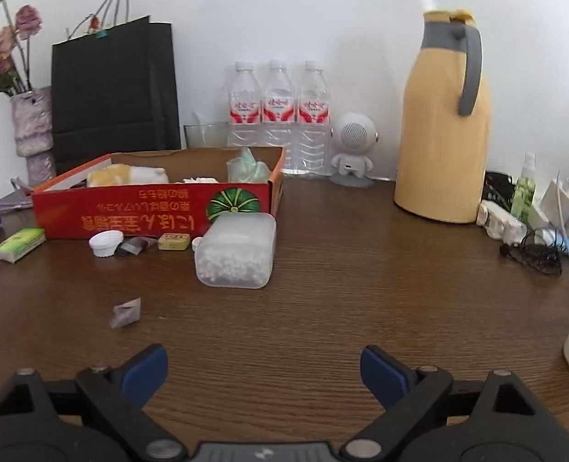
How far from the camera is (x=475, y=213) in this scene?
1.477 feet

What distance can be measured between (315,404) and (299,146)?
0.50 metres

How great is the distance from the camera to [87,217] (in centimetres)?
36.7

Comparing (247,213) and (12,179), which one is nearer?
(247,213)

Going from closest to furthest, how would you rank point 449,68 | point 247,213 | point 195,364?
point 195,364
point 247,213
point 449,68

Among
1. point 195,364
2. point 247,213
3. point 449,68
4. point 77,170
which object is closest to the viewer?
point 195,364

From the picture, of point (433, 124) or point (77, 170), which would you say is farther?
point (77, 170)

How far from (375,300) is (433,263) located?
109 millimetres

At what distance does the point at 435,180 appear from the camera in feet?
1.44

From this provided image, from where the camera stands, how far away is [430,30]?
396mm

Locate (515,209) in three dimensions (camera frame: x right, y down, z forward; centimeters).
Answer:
(34.7, -4.1, 42.6)

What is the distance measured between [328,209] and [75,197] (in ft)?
1.11

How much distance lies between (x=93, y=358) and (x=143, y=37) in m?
0.53

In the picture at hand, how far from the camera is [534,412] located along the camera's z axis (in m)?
0.06

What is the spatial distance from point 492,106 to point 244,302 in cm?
64.1

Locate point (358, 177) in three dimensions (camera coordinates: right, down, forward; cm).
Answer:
(13.5, -10.0, 61.5)

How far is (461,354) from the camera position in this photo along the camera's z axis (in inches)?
8.42

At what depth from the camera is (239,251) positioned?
0.928 feet

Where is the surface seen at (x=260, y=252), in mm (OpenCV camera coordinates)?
(-20, 18, 281)

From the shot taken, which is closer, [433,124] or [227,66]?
[433,124]

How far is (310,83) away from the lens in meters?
0.57

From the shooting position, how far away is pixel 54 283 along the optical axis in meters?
0.29

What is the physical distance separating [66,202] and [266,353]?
1.045 feet
